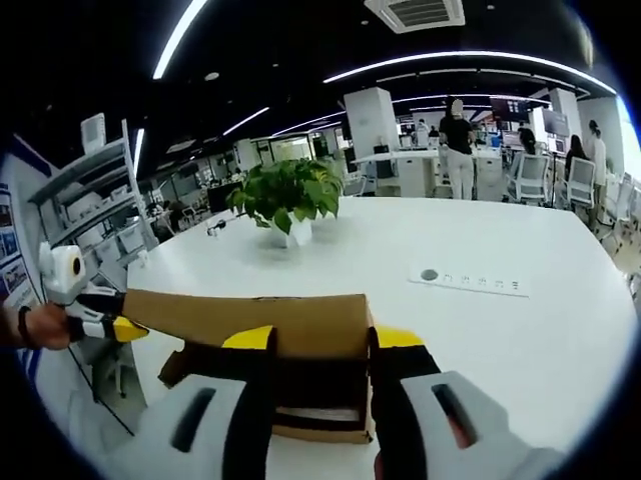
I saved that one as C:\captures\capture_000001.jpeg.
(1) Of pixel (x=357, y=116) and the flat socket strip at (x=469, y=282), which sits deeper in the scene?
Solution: That would be pixel (x=357, y=116).
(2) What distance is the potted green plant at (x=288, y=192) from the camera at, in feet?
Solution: Roughly 2 feet from the viewpoint.
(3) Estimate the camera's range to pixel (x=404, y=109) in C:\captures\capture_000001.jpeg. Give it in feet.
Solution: It's 17 feet away.
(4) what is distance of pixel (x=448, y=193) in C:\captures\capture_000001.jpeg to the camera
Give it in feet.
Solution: The camera is 9 feet from pixel (x=448, y=193) in C:\captures\capture_000001.jpeg.
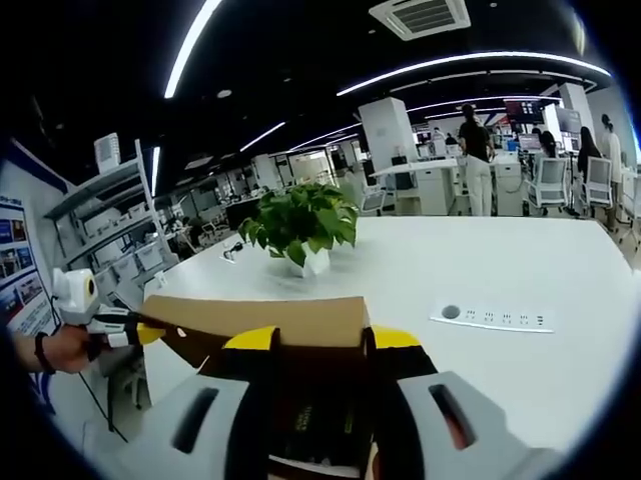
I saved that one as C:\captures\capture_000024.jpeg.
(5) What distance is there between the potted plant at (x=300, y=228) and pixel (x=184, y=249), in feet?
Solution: roughly 17 feet
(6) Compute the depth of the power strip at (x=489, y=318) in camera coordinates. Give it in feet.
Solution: 1 foot, roughly.
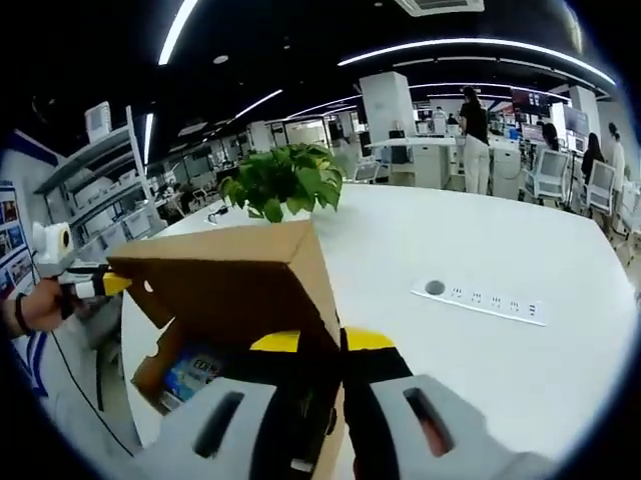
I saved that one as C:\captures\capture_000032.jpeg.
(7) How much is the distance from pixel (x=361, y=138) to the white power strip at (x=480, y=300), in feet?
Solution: It's about 18 feet.
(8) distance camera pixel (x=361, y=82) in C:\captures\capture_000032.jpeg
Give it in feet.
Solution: Its depth is about 14 feet.
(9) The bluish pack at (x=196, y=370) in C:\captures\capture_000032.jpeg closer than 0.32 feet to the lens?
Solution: No
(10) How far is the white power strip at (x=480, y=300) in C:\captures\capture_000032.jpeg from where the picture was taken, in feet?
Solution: Estimated at 1 foot.
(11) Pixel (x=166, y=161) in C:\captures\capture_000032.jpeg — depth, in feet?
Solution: Pixel (x=166, y=161) in C:\captures\capture_000032.jpeg sits about 15 feet away.
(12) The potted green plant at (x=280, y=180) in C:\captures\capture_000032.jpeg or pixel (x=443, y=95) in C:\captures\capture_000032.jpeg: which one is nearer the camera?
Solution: The potted green plant at (x=280, y=180) in C:\captures\capture_000032.jpeg is in front.
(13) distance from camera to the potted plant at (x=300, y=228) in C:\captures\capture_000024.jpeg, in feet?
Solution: The potted plant at (x=300, y=228) in C:\captures\capture_000024.jpeg sits about 2 feet away.
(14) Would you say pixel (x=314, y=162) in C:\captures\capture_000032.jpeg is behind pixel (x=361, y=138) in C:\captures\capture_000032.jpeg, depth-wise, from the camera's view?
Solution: No
